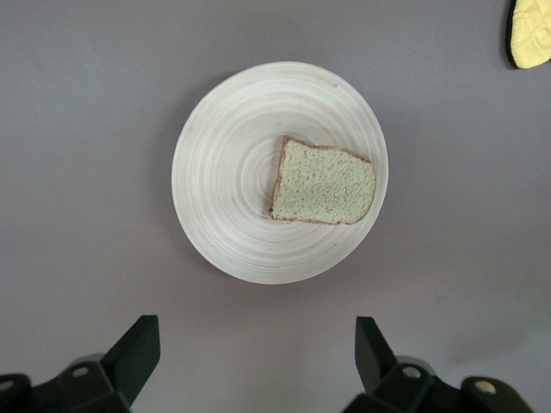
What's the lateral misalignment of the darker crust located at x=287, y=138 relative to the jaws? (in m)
0.023m to the right.

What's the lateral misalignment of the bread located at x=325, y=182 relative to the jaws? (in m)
0.077m to the right.

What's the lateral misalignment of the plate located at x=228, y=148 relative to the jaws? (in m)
0.056m to the left.

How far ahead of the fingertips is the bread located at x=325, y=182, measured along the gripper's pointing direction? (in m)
Roughly 0.315m.

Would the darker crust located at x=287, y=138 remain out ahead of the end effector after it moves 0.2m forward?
Yes.

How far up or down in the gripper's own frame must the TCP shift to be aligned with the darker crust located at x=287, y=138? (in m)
0.134m up.

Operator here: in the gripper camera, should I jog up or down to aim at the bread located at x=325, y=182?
Up.

